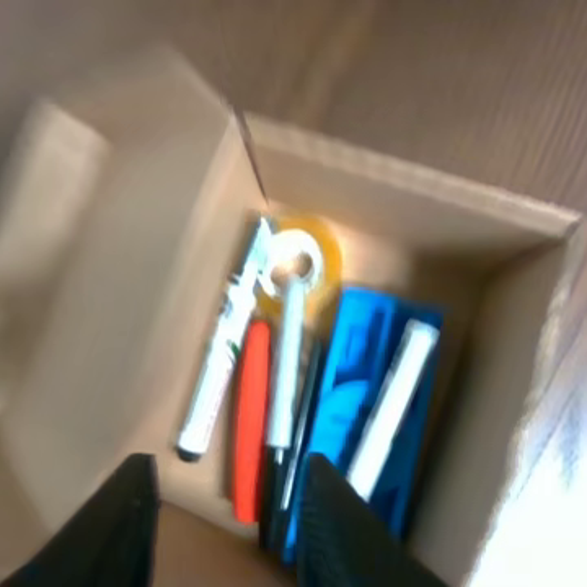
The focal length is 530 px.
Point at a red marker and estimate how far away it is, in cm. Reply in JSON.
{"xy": [251, 414], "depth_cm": 27.2}
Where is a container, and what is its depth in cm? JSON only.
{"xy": [512, 326], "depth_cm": 22.0}
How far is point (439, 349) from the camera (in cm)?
27.8
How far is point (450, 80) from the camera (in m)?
0.303
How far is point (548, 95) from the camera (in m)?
0.293
